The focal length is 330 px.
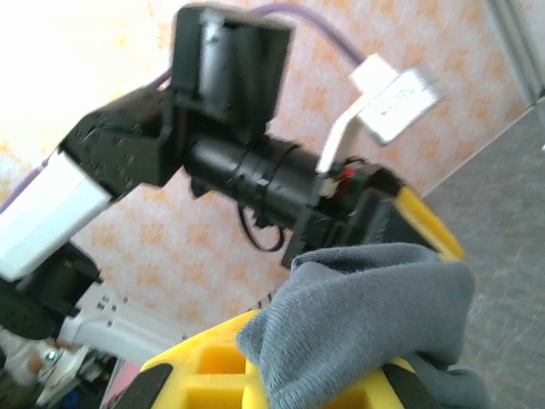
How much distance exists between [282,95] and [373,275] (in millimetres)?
613

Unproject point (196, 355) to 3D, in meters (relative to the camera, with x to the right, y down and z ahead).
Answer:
(-0.016, 0.031, 0.067)

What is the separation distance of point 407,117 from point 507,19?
2.274 ft

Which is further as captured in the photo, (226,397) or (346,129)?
(346,129)

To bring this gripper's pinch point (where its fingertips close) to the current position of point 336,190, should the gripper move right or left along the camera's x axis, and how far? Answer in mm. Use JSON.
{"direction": "right", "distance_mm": 34}

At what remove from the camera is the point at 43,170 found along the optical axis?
27.5cm

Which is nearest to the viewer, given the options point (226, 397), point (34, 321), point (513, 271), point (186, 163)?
point (226, 397)

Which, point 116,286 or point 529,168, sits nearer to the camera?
point 529,168

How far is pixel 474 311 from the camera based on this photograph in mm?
425

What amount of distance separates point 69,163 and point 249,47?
17.3cm

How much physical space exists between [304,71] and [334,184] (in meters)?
0.512

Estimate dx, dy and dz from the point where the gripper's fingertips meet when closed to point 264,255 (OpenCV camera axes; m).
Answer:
(-0.026, 0.083, 0.647)

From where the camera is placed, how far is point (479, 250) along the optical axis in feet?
1.608

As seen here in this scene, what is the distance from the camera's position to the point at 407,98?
17.1 centimetres

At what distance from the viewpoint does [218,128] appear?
230mm

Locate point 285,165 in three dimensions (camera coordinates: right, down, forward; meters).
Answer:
(0.006, -0.023, 0.210)

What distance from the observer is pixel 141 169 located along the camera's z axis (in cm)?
23.5

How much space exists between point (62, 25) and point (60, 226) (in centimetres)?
44.1

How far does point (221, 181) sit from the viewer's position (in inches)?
9.16

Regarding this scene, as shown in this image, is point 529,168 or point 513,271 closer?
point 513,271

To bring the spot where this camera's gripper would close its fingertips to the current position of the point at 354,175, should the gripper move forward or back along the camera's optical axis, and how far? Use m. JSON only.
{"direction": "forward", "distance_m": 0.100}

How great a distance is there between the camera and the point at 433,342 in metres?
0.076

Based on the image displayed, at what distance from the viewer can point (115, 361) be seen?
1127 mm

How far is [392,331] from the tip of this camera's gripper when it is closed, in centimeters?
3.7

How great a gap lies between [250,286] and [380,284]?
714 millimetres

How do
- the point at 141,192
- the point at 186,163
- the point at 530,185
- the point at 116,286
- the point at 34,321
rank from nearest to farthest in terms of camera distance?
1. the point at 186,163
2. the point at 34,321
3. the point at 530,185
4. the point at 141,192
5. the point at 116,286

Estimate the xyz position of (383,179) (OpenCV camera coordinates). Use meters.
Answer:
(0.067, -0.014, 0.207)
